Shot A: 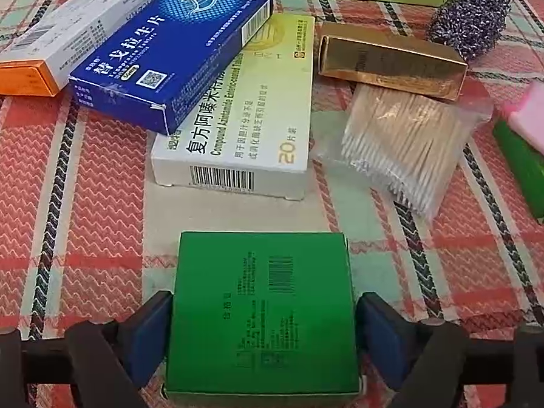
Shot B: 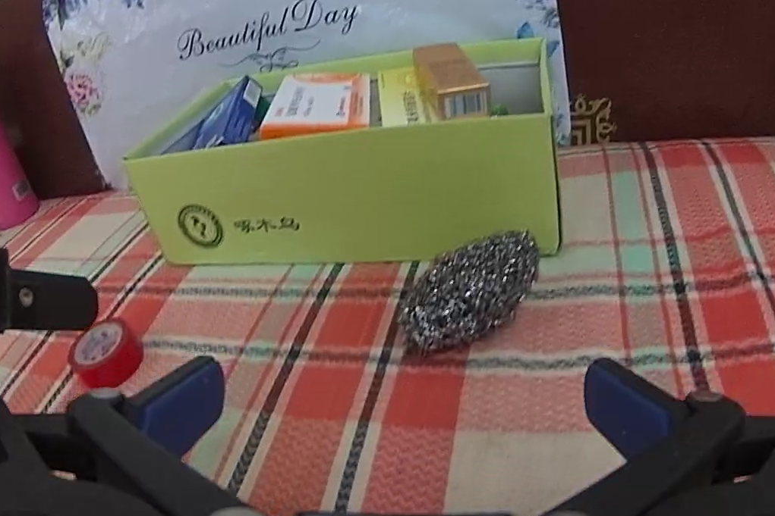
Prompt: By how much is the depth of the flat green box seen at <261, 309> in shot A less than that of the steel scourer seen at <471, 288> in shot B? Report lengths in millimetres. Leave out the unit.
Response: 127

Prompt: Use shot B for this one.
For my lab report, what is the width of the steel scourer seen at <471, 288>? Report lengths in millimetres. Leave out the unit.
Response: 44

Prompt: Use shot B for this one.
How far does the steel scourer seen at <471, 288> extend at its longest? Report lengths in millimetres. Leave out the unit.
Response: 74

